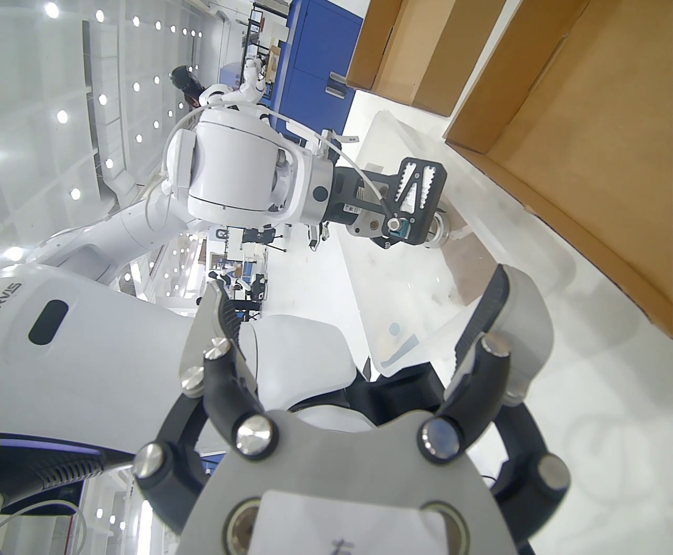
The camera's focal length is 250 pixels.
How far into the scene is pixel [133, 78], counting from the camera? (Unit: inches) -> 176.0 inches
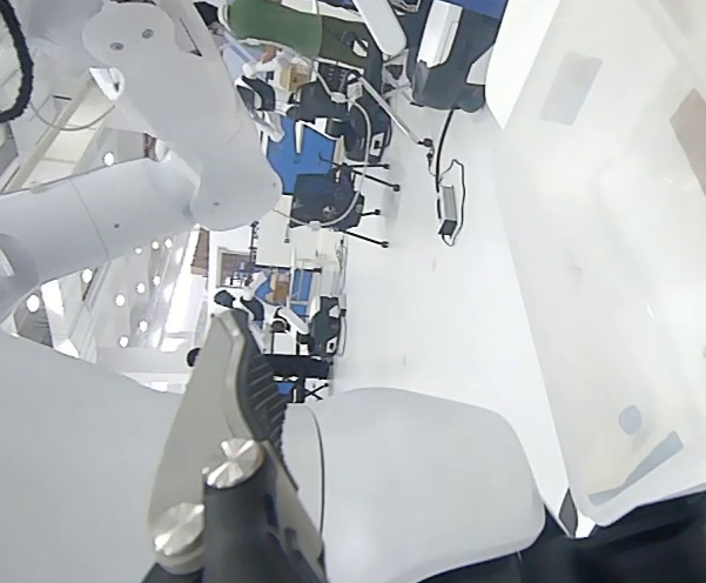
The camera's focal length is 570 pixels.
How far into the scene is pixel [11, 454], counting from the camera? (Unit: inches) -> 15.7 inches
